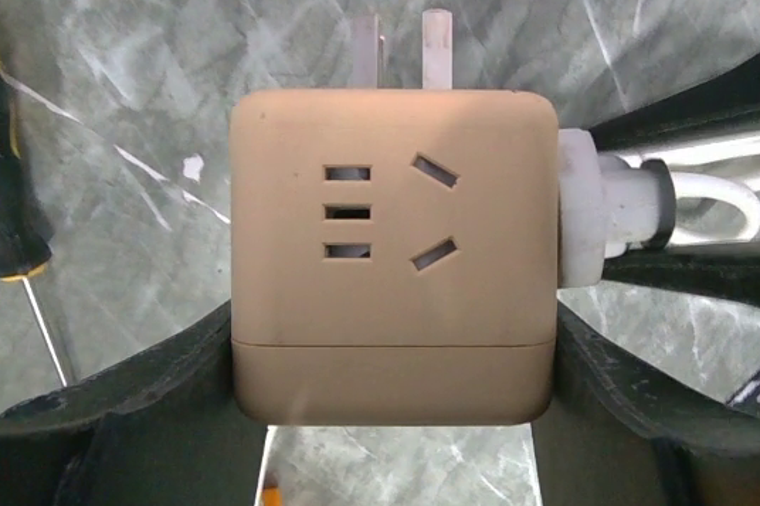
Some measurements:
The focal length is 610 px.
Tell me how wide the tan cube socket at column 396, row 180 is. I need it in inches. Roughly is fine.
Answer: I'd say 2in.
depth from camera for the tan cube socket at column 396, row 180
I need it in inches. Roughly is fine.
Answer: 4in, roughly.
